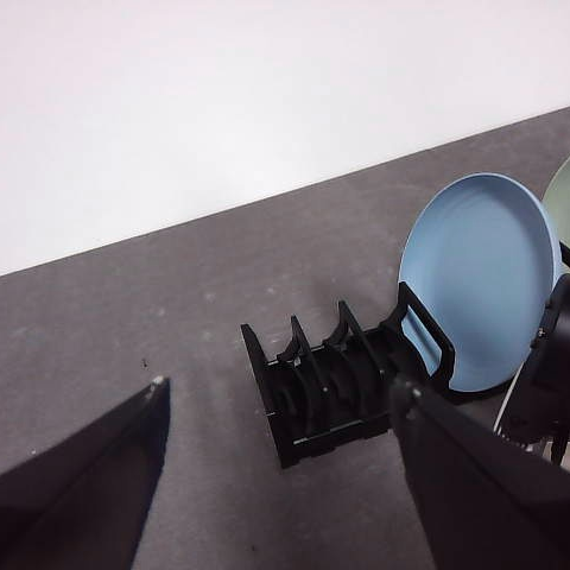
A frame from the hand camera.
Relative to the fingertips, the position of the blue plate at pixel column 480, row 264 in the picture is higher.
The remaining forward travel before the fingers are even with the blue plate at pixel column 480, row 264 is 37.3cm.
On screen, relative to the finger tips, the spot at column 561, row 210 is higher.
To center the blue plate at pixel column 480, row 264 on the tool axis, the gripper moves 18.8cm to the right and 8.8cm down.
